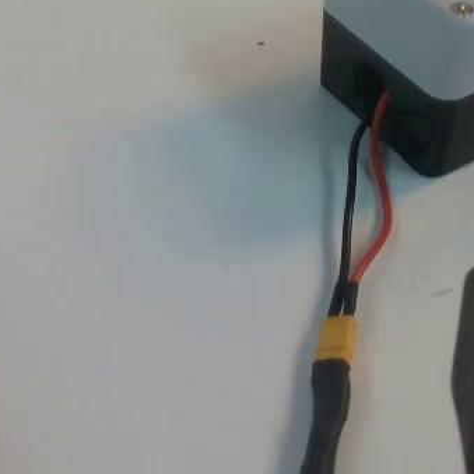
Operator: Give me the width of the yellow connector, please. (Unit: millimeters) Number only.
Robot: 10
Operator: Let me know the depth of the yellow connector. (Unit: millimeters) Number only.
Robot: 253
